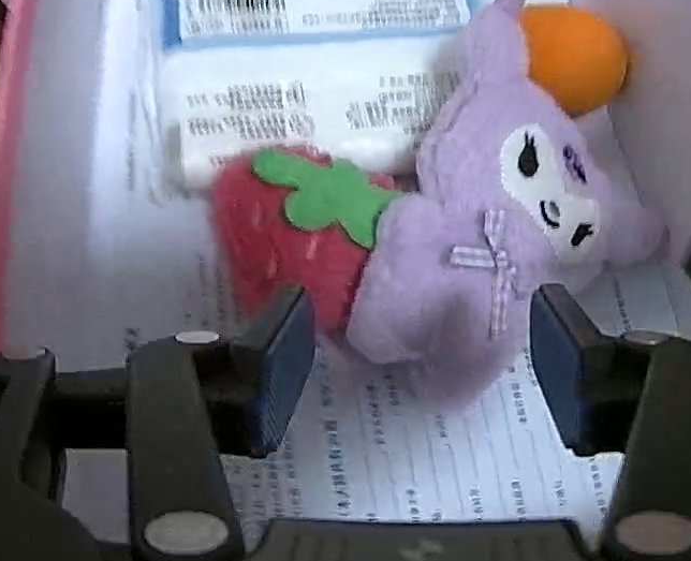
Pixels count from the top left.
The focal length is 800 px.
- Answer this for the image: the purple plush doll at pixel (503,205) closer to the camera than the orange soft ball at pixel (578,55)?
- yep
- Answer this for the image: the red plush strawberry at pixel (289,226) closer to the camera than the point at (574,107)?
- yep
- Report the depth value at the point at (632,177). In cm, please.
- It's 29.3 cm away.
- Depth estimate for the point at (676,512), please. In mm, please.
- 68 mm.
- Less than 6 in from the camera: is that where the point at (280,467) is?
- nope
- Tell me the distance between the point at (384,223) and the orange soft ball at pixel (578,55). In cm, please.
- Straight line: 11.1 cm.
